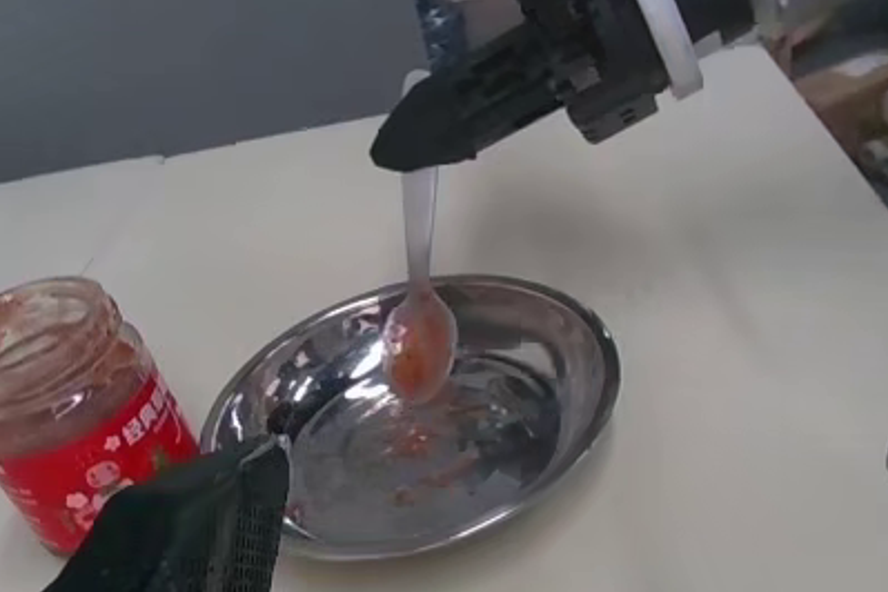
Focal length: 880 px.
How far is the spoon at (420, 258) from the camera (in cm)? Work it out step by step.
True size: about 8.4 cm
Edges: (420, 172), (420, 399)
Apparent size = 399 - 172 = 227 px
Distance from the camera = focal length * true size / apparent size = 880 * 8.4 / 227 = 32.6 cm
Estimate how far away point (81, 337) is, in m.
0.256
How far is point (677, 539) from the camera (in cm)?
25.4
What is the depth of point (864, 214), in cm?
38.1
